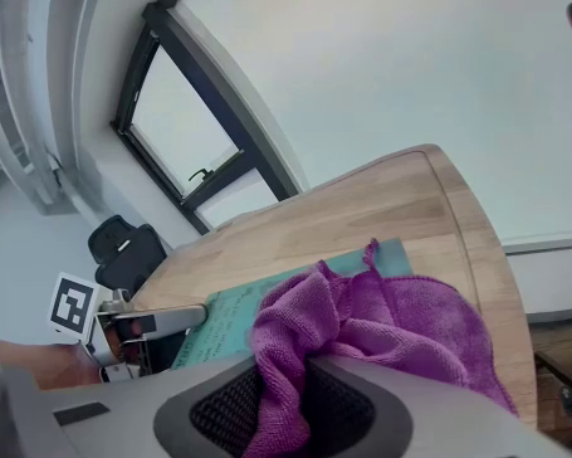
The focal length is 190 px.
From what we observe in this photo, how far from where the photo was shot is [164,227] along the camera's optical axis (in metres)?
1.28

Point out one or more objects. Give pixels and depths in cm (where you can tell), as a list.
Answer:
- cloth (380, 321)
- teal book (225, 316): 19.3 cm

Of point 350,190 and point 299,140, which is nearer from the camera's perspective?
point 350,190

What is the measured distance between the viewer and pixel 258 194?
1040 mm

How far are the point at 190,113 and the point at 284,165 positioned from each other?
22.93 inches

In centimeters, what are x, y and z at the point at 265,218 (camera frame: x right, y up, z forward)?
(-5.2, 2.8, 49.3)

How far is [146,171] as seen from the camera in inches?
48.78

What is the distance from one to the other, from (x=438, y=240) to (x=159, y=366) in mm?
371

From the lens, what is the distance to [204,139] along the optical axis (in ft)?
3.21

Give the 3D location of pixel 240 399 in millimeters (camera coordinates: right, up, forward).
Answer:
(-21, -76, 64)

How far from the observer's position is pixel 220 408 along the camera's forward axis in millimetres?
53

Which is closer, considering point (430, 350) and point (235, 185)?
point (430, 350)

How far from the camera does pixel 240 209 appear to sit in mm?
1193

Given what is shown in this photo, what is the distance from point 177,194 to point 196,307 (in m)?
1.39

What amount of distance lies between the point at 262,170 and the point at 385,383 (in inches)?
34.57

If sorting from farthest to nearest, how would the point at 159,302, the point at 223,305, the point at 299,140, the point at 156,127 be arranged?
the point at 156,127 → the point at 299,140 → the point at 159,302 → the point at 223,305

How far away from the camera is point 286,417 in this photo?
6.6 centimetres

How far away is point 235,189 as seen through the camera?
109.4 cm
